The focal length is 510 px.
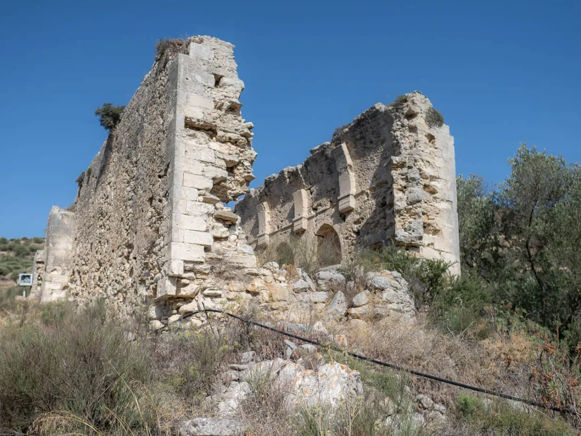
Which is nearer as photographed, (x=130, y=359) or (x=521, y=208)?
(x=130, y=359)

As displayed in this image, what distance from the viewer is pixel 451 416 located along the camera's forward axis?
178 inches

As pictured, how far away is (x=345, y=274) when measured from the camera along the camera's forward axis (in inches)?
322

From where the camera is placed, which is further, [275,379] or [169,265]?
[169,265]

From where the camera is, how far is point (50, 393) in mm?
4077

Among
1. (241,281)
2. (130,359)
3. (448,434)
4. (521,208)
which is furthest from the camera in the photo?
(521,208)

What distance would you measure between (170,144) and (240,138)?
1159 mm

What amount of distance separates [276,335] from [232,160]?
3.15m

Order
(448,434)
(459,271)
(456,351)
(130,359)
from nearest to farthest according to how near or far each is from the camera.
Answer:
(448,434) < (130,359) < (456,351) < (459,271)

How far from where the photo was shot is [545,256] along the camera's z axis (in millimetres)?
11637

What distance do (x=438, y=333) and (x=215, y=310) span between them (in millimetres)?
2845

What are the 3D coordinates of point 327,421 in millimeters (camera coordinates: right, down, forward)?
(268, 1465, 3691)

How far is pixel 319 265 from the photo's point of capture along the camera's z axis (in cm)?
888

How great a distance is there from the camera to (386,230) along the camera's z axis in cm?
1115

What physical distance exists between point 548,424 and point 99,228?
31.6 feet

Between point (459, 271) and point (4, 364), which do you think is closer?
point (4, 364)

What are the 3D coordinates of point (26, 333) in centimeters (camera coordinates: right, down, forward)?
(-250, 110, 479)

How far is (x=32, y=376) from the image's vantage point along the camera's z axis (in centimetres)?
414

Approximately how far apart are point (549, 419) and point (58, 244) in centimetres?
1311

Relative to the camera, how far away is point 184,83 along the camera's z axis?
761cm

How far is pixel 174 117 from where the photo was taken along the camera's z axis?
7.42 metres

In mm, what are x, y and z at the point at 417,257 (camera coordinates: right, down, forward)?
(2333, 723, 9448)

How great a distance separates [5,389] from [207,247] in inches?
136
